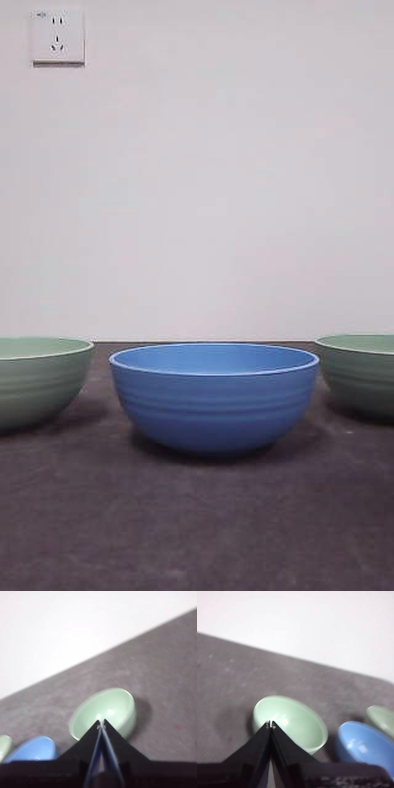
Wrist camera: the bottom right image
Operator: Give the depth of the blue bowl @ x=365, y=746 relative to the camera.
[A] 16.6 inches
[B] 44.7 inches
[C] 27.3 inches
Robot: A
Operator: Where does the blue bowl @ x=365, y=746 sit, left or right, with respect to the gripper?
[A] left
[B] right
Robot: B
Operator: Given the wrist camera frame, should the end effector be moved up or down to point directly at the blue bowl @ x=365, y=746?
[A] up
[B] down
Robot: B
